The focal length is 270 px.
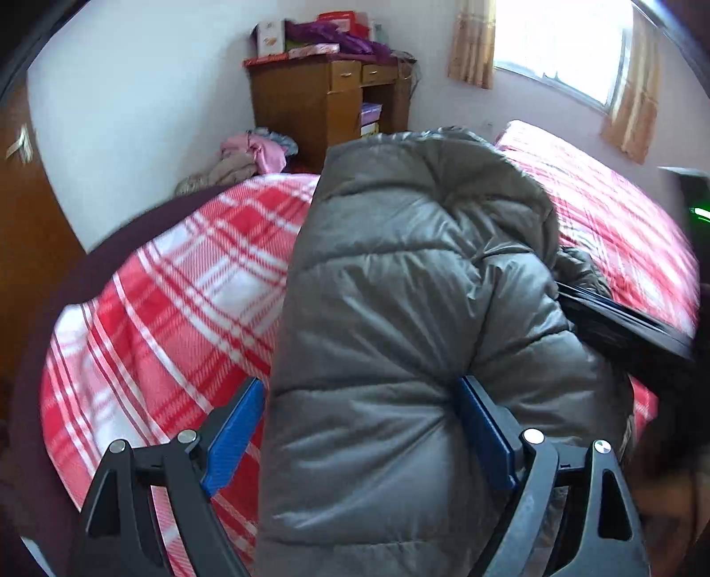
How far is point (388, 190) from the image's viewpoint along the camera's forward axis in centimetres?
14.3

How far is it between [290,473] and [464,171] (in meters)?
0.181

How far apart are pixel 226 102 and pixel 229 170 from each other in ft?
1.400

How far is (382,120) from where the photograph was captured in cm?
160.6

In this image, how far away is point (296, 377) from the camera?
9.9 centimetres

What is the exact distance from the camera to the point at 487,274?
0.107 meters

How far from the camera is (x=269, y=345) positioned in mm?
171

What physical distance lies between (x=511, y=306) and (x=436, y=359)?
0.039 m

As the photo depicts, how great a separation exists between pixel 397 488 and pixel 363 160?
0.167m

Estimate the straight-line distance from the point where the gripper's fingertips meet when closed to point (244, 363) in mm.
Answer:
82

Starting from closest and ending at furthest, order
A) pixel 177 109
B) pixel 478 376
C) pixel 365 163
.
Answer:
pixel 478 376, pixel 365 163, pixel 177 109

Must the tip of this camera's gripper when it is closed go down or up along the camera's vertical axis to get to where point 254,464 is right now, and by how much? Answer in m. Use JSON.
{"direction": "down", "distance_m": 0.058}

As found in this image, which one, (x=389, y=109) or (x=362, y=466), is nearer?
(x=362, y=466)

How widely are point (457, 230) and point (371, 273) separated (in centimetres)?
5.2

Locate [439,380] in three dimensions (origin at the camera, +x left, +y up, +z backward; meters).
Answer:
(-0.031, -0.030, -0.100)

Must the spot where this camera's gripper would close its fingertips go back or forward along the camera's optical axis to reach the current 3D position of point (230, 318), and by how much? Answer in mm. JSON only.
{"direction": "forward", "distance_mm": 51}

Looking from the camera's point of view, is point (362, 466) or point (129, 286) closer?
point (362, 466)

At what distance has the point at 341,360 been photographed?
97mm

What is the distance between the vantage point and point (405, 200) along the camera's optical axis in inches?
5.40

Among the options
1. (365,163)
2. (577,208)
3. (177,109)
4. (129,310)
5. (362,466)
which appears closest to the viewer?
(362,466)

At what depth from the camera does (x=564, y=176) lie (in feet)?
1.345

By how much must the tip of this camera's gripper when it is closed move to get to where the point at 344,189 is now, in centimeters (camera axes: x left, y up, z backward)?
(0.8, 9.9, -1.2)

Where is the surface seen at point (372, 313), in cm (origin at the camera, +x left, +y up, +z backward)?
(-0.5, -0.3, -10.2)

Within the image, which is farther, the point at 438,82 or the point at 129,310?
the point at 438,82

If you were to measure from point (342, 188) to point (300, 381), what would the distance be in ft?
0.343

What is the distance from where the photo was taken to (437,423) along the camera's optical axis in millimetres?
91

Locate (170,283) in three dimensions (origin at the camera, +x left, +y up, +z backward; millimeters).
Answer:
(166, 18, -198)
